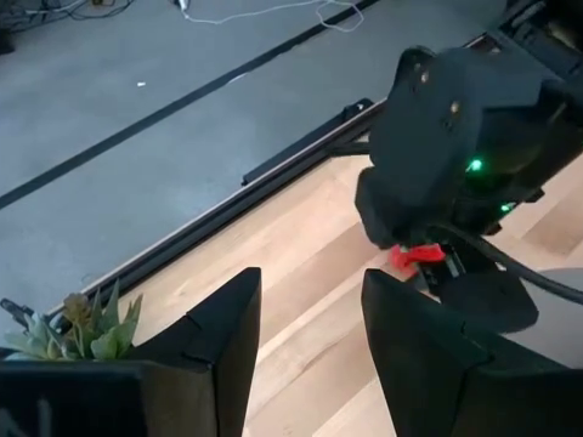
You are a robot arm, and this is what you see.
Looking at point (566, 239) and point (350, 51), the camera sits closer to point (566, 239).
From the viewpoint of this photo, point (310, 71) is 2.10m away.
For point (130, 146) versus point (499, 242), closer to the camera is point (499, 242).
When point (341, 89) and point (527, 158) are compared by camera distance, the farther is point (341, 89).
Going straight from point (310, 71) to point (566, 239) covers 1.81m.
